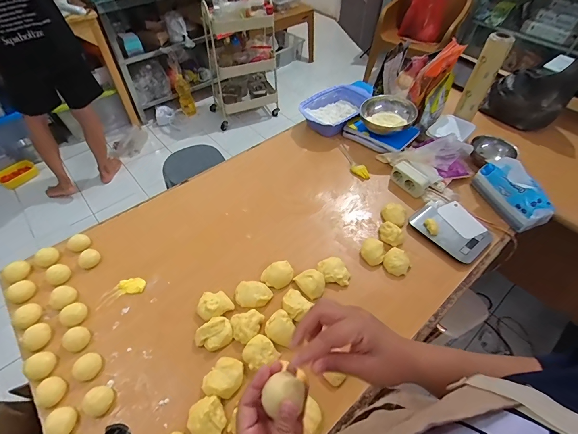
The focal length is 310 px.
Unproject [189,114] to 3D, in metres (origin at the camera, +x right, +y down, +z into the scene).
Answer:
(-0.796, -0.822, 2.449)

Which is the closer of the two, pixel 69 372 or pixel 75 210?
pixel 69 372

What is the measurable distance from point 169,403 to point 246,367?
148 mm

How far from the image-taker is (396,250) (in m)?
0.736

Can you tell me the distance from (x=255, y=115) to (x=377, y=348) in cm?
236.6

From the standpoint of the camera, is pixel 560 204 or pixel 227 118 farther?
pixel 227 118

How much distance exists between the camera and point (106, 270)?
2.379ft

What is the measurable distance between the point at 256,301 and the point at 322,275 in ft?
0.518

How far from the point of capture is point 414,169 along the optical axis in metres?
0.888

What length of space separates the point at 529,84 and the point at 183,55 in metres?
2.181

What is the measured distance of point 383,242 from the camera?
0.763 metres

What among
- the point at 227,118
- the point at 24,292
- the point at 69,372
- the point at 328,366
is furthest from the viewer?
the point at 227,118

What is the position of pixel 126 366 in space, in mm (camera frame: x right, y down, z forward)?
(-317, 291, 596)

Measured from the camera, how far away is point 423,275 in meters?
0.733

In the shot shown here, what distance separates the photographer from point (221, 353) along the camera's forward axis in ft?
1.981

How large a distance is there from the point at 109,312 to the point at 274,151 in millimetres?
645

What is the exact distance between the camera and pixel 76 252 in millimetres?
745

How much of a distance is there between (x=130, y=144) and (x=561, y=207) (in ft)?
7.796

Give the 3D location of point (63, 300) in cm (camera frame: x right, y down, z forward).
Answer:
(-48.6, 18.0, 66.0)

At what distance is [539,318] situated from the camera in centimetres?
130.9

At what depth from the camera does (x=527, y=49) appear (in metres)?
0.983

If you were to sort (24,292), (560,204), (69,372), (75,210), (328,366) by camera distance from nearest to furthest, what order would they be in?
(328,366)
(69,372)
(24,292)
(560,204)
(75,210)

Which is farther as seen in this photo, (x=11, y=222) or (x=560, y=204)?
(x=11, y=222)
